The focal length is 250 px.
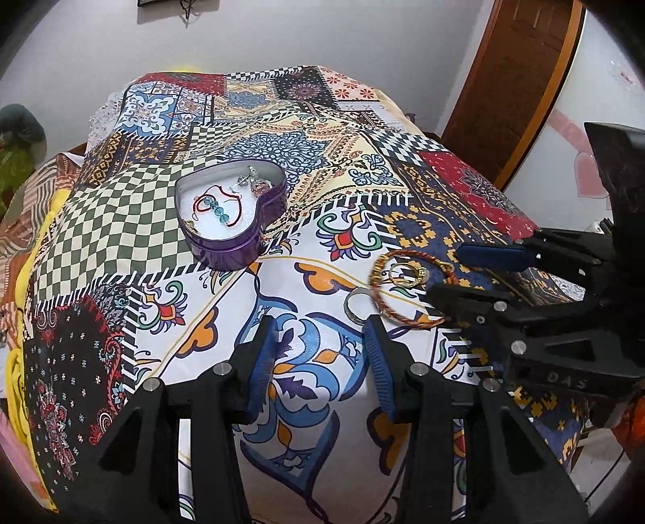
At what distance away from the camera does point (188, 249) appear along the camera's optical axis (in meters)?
0.187

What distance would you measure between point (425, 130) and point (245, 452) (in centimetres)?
240.3

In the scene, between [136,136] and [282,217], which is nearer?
[282,217]

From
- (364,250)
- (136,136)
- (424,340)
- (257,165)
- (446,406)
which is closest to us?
(446,406)

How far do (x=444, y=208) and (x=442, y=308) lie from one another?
0.119 metres

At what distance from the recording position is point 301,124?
0.319 m

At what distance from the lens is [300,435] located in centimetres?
8.4

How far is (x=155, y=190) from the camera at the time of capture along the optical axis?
0.692ft

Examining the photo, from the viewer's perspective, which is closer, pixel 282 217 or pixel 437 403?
pixel 437 403

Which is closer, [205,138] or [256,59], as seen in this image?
[205,138]

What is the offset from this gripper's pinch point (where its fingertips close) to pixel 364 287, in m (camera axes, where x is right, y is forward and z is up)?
(0.024, 0.013, 0.019)

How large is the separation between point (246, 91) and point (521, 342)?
733mm

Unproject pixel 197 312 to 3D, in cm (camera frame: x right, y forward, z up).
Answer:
(-8.6, 15.1, -3.6)

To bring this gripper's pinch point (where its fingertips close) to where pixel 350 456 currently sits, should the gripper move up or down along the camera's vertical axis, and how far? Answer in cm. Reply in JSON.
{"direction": "down", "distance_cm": 4.5}

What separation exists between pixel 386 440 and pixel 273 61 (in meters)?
1.518

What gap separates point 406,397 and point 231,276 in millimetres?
148

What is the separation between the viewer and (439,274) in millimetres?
153

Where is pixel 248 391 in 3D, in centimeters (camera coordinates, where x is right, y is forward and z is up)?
(-2.4, 7.1, -4.3)

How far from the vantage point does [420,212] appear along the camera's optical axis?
206 mm

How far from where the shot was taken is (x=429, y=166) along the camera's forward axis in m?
0.299

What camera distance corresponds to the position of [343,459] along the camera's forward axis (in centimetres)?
7.6

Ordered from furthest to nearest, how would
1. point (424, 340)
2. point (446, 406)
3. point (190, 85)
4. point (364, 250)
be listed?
point (190, 85) > point (364, 250) > point (424, 340) > point (446, 406)

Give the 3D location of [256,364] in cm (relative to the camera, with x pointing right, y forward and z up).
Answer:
(-2.4, 8.2, -3.8)

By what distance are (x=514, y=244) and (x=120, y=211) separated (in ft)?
1.124

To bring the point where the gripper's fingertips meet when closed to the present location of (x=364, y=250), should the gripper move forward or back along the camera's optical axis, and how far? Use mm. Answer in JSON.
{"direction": "forward", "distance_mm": 32}

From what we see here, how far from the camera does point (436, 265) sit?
15.9cm

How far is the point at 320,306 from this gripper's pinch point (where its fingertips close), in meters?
0.010
